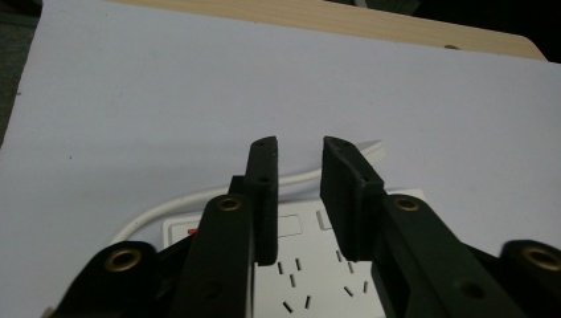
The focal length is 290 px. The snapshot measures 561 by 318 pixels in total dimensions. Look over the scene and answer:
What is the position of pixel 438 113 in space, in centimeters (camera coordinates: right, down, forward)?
(19.1, -5.6, 34.5)

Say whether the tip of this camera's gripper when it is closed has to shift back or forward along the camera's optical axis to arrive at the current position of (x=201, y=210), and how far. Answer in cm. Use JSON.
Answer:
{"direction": "forward", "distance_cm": 10.4}

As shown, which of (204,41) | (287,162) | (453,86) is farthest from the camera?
(453,86)

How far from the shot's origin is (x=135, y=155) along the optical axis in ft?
0.717

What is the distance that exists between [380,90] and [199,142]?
0.217m

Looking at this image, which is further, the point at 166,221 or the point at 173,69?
the point at 173,69

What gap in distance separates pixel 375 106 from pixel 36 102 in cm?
30.8

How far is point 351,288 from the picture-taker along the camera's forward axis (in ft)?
0.632

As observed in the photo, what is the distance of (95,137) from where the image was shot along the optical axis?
0.217 metres

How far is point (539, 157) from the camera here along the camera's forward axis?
0.367 m

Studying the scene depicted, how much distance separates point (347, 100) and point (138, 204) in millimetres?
226

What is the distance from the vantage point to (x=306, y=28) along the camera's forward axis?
0.368 metres

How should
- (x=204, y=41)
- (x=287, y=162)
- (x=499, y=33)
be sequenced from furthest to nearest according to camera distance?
1. (x=499, y=33)
2. (x=204, y=41)
3. (x=287, y=162)

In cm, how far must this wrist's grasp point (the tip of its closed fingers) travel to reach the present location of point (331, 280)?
11.5

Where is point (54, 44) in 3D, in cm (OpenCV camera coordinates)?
(-19.3, -9.8, 24.3)

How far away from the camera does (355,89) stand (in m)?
0.323

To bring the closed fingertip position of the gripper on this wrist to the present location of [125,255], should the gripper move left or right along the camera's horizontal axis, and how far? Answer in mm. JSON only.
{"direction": "left", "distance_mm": 44}

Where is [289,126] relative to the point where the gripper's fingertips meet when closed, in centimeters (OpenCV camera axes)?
(-0.2, -3.3, 16.2)

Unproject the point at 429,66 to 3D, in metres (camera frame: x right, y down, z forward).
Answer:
(0.199, -0.124, 0.383)

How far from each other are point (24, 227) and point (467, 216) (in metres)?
0.363

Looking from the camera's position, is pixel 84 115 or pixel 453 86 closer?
pixel 84 115

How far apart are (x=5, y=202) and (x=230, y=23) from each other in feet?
0.829

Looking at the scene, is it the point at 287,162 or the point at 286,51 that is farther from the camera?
the point at 286,51

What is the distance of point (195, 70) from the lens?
0.272 m

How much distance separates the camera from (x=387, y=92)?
335 millimetres

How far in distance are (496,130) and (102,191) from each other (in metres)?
0.438

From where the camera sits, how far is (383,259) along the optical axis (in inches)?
3.03
